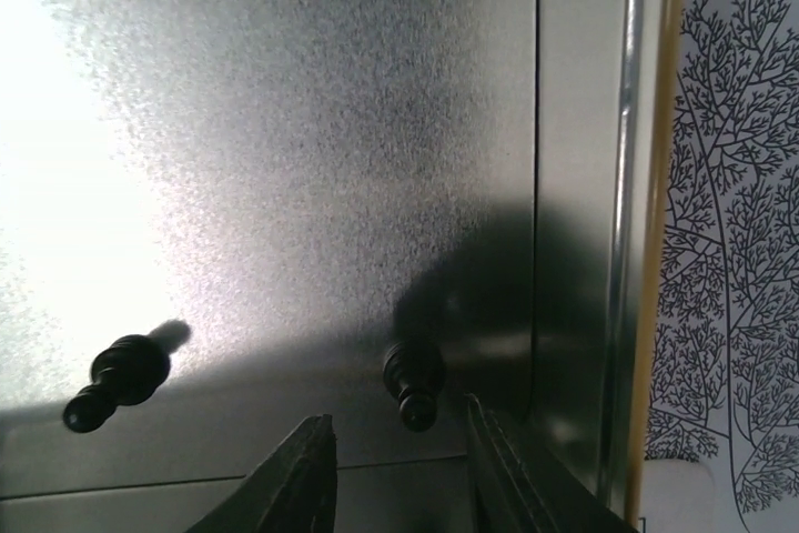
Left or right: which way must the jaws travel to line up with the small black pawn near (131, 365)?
Left
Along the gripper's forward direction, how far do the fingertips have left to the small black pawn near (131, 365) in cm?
2cm
